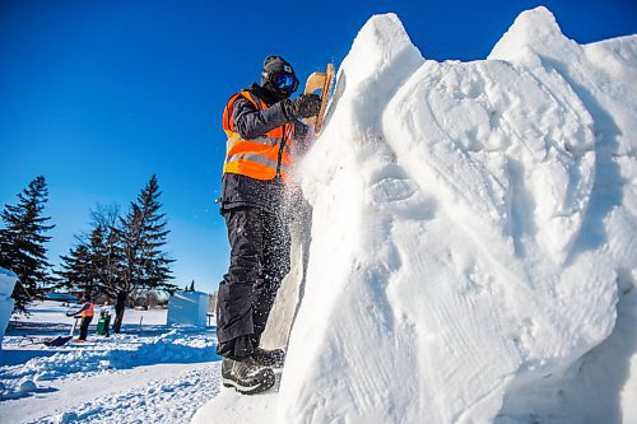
I want to know how far the black winter jacket at (250, 130) is from the camera. (Unit: feet)
7.5 ft
So which is further, the spot at pixel (558, 315) or the winter boot at (246, 376)?
The winter boot at (246, 376)
Give me the range from the camera to the spot at pixel (365, 161). (Unit: feet)
5.8 ft
How far away does the person carving snow at (257, 219) sit from the point where this was shot (feet)?
7.6 ft
How far would I have to move to get from the person carving snow at (257, 219) to the black winter jacket at (250, 130) in a straight line (feet)?
1.6 ft
Is the distance from the camera to the black snow pants at (251, 271) greater than the distance to the spot at pixel (349, 321)?
Yes
